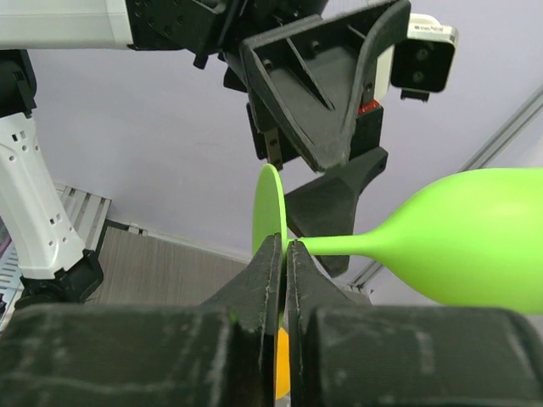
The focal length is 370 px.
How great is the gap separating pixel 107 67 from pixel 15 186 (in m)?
0.312

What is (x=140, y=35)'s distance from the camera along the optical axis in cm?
30.1

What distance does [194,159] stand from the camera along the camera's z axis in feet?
2.549

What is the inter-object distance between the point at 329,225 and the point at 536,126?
0.786m

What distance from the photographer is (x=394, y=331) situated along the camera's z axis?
1.27 inches

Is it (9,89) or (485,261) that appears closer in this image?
(485,261)

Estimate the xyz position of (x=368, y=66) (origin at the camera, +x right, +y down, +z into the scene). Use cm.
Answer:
(5.2, -7.3, 19.3)

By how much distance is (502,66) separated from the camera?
0.729 meters

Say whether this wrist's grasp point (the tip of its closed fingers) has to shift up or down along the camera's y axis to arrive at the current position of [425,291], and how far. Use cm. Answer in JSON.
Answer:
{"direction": "down", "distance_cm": 2.5}

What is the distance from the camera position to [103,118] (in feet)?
2.290

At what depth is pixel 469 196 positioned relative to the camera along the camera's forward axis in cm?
16.4

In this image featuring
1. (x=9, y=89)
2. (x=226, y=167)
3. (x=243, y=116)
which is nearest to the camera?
(x=9, y=89)

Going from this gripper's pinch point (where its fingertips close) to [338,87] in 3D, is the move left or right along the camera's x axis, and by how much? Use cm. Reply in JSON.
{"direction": "right", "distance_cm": 2.9}

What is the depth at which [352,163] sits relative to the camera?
28.7cm

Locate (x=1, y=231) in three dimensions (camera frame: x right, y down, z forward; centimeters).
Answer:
(-45.4, 4.6, 63.8)

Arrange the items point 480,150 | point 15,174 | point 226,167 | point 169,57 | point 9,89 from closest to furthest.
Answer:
point 9,89, point 15,174, point 169,57, point 226,167, point 480,150

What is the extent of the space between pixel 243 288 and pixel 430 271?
10.7 cm

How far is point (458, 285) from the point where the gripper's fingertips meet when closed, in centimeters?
8.2

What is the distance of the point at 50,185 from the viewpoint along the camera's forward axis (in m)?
0.452

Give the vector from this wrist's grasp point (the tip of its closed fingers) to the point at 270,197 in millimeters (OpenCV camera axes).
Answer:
(-5, -20, 13)

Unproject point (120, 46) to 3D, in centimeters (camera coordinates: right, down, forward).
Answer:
(-12.6, -13.2, 31.3)

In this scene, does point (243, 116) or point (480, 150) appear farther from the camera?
point (480, 150)

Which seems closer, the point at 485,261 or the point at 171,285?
the point at 485,261

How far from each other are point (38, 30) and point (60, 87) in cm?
37.8

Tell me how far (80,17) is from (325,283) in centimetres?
32.0

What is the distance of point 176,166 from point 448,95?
593mm

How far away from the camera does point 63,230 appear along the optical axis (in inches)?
18.56
